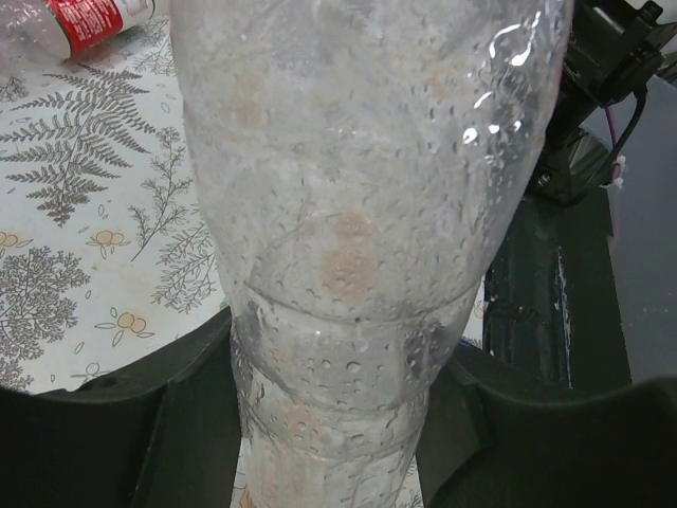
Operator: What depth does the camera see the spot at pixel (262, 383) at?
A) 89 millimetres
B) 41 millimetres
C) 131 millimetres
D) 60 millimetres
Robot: A)
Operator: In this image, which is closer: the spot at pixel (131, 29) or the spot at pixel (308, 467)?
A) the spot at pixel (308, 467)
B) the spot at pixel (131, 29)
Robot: A)
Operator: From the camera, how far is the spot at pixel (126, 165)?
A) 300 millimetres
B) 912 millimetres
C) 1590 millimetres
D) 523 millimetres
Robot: A)
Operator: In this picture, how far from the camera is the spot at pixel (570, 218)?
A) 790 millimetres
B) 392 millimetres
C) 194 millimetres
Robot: B)
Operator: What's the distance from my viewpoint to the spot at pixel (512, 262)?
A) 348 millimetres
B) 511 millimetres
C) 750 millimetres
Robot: A)
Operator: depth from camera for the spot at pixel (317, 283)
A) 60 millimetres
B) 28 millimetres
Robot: A)
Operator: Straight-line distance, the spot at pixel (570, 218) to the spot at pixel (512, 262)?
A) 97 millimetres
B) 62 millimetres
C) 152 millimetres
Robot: A)
